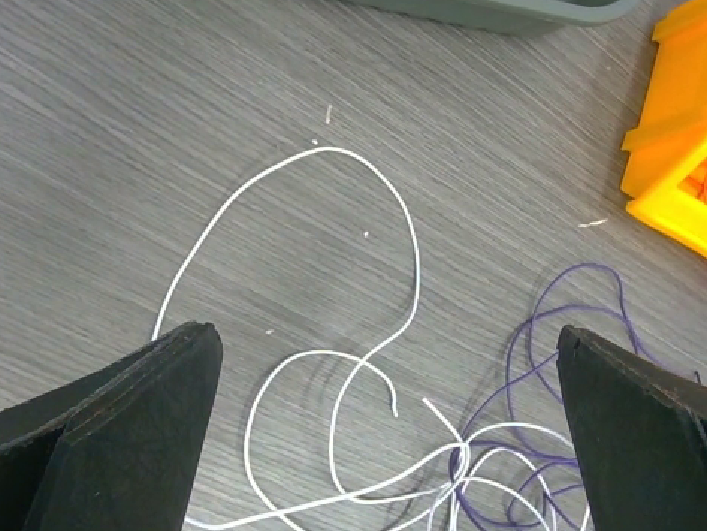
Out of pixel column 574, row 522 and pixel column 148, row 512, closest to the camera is pixel column 148, row 512.
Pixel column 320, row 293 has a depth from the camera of 30.7 centimeters.
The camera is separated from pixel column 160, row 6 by 29.2 centimeters.
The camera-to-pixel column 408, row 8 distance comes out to 32.1 centimeters.
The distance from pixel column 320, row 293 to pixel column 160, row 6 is 16.1 centimeters.
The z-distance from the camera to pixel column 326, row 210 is 31.2 centimeters.
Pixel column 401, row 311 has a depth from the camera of 32.2 centimeters.
